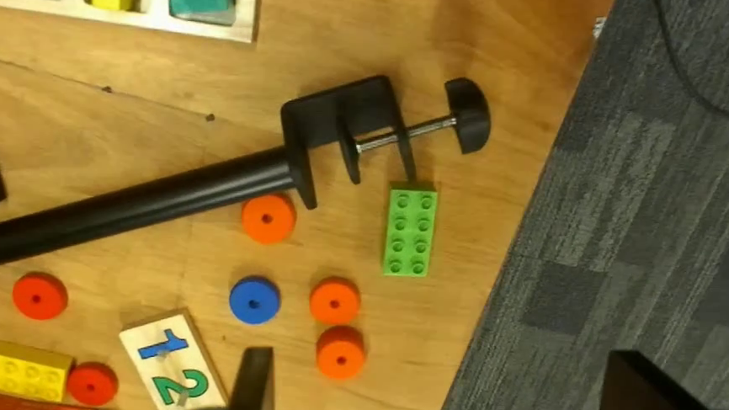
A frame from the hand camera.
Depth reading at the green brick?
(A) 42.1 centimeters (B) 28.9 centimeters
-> A
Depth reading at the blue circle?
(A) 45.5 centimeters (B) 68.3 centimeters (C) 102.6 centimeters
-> A
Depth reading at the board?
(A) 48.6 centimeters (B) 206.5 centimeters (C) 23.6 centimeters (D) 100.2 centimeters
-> A
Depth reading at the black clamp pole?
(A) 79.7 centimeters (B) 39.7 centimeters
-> B
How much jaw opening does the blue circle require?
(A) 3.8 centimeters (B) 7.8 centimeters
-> A
